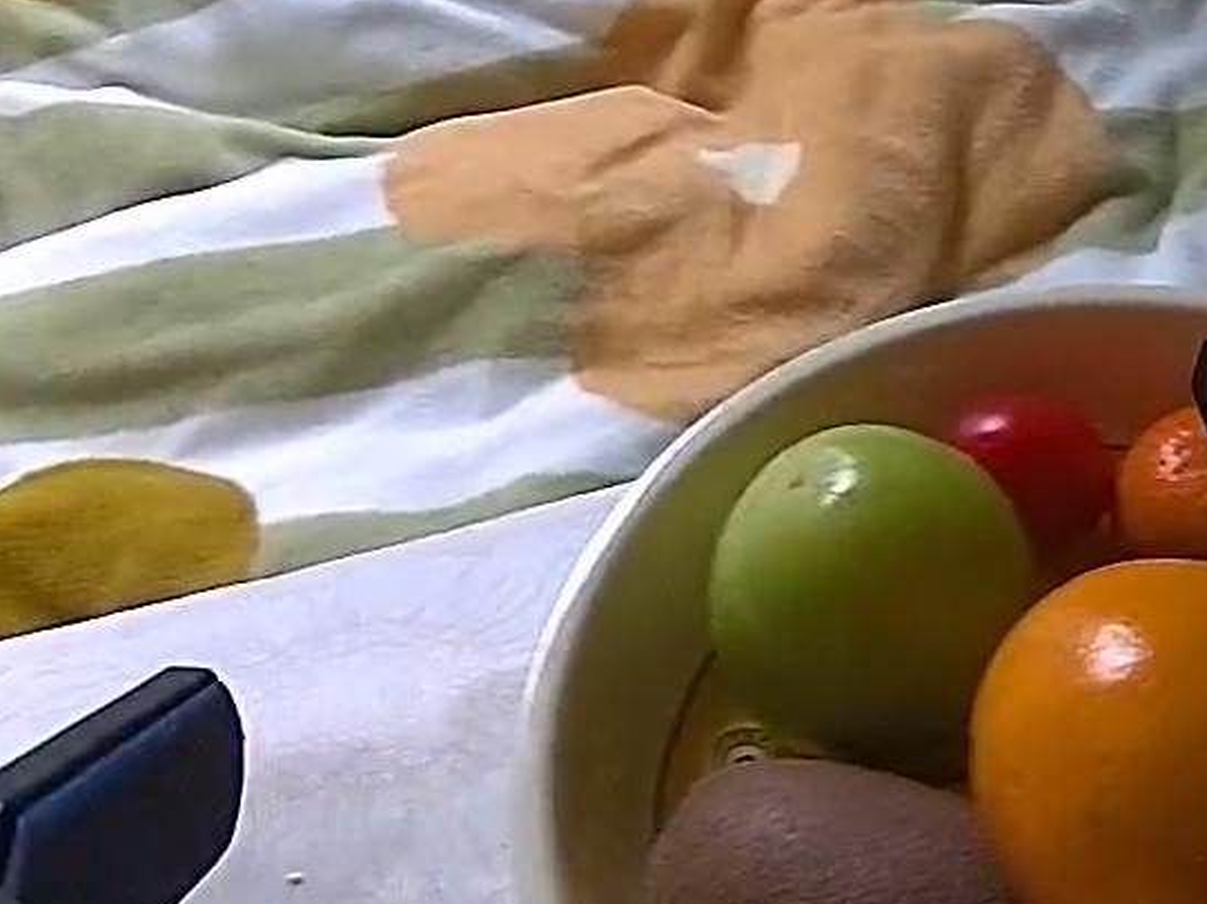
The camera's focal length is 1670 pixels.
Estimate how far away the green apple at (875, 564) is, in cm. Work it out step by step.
True span ≈ 5.1 cm
Endpoints: (801, 735), (930, 439)
Apparent span = √((930 − 801)² + (735 − 439)²) = 323 px
Depth = focal length × true span / apparent span = 1670 × 5.1 / 323 = 26.4 cm
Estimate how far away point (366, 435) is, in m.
0.57
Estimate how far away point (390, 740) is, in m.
0.29
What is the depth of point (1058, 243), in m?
0.64
